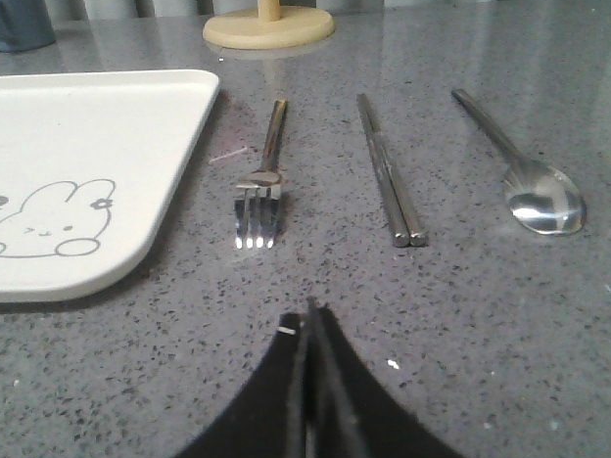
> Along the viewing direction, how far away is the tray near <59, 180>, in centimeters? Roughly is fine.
28 cm.
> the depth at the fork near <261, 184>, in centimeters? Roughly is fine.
23 cm.
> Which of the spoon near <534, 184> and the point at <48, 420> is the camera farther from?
The spoon near <534, 184>.
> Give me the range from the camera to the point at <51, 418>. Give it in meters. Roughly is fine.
0.16 m.
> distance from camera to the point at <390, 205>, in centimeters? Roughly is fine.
24 cm.
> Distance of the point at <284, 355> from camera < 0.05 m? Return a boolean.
False
